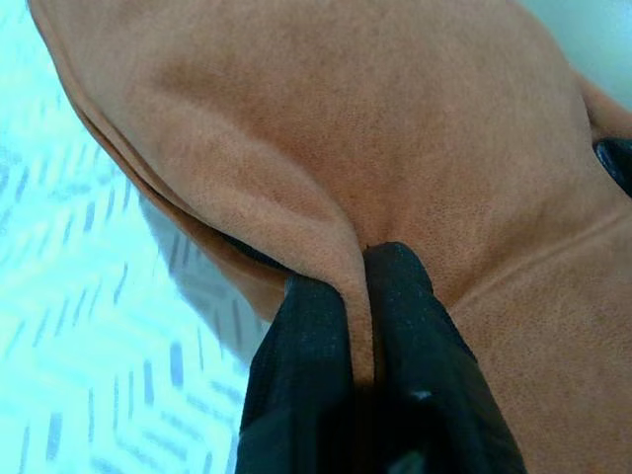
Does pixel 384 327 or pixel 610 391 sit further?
pixel 610 391

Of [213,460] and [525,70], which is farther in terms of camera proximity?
[213,460]

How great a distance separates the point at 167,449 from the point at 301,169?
196 mm

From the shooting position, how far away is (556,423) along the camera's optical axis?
91 millimetres

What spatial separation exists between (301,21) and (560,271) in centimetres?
9.7

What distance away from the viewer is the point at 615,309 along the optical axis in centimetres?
10.8

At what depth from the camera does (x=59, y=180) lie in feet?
0.95

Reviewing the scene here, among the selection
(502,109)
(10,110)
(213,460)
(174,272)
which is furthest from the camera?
(10,110)

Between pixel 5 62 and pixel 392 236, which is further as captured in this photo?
pixel 5 62

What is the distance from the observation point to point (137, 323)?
0.25 meters

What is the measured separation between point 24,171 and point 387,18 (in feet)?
0.97

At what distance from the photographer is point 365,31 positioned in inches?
4.21

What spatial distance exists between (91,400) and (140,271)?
8.1cm

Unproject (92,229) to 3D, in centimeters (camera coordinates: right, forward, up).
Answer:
(-15.6, 27.4, 0.6)

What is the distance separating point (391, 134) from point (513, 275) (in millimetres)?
49

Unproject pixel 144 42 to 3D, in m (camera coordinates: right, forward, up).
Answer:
(-0.047, 0.106, 0.052)

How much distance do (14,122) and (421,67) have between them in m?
0.34

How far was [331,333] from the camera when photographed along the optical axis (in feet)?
0.20

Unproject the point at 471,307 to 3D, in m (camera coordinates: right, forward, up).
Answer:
(0.038, 0.101, -0.018)

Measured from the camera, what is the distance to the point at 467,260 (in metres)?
0.10

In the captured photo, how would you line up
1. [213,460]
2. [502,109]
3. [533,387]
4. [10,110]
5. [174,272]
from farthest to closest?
[10,110] > [174,272] > [213,460] > [502,109] > [533,387]

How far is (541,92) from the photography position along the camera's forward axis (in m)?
0.13

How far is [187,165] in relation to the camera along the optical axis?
0.09 metres
